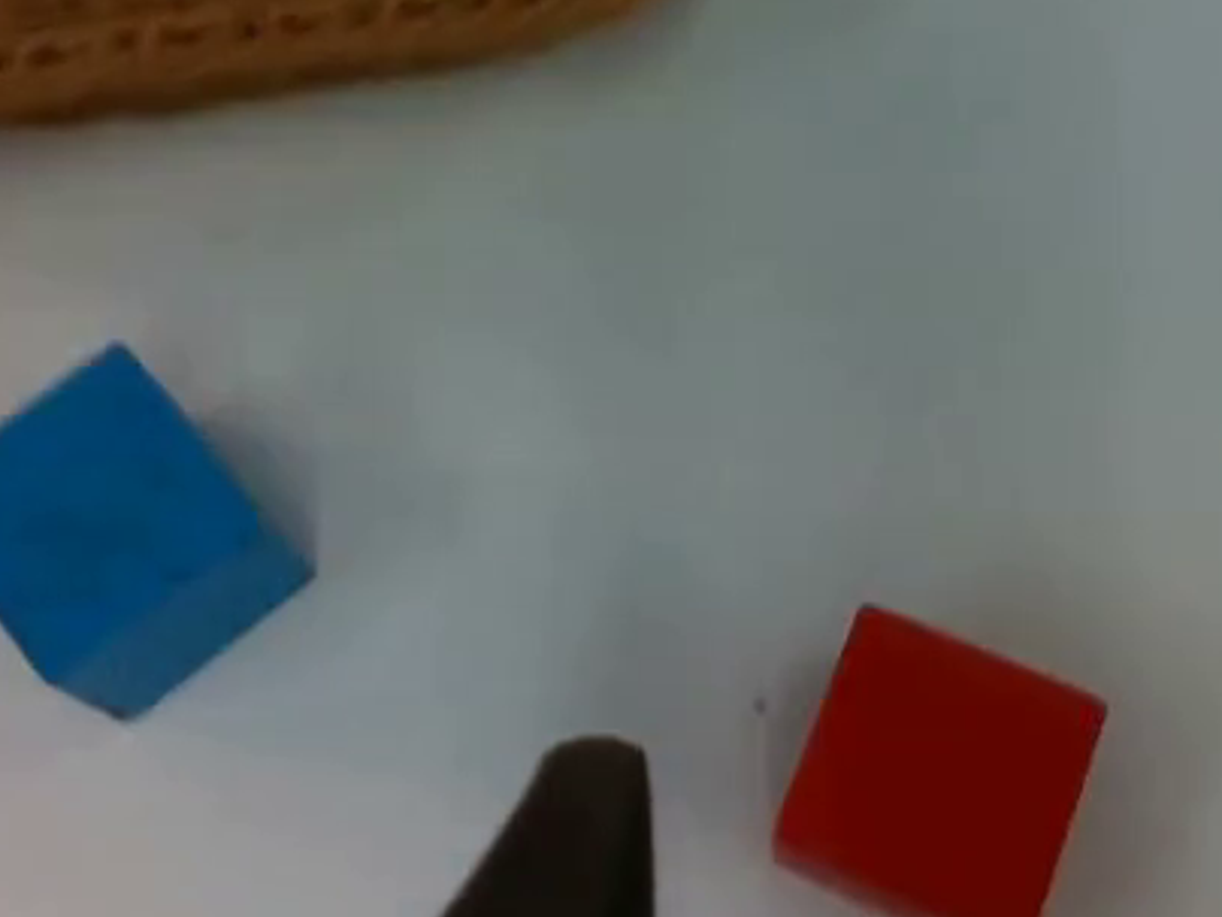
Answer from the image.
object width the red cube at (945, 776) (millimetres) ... 48
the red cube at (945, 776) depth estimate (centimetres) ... 32.3
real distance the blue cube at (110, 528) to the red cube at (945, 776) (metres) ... 0.161
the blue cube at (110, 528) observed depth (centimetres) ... 34.8
